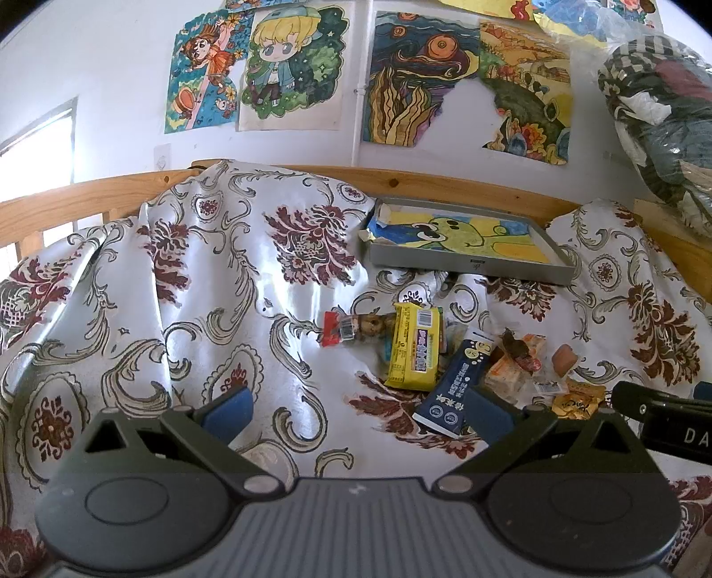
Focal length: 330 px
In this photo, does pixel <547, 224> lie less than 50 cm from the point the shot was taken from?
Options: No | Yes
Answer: No
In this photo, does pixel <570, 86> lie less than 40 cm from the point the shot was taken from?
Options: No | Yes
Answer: No
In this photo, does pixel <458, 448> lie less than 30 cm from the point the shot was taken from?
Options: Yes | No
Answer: Yes
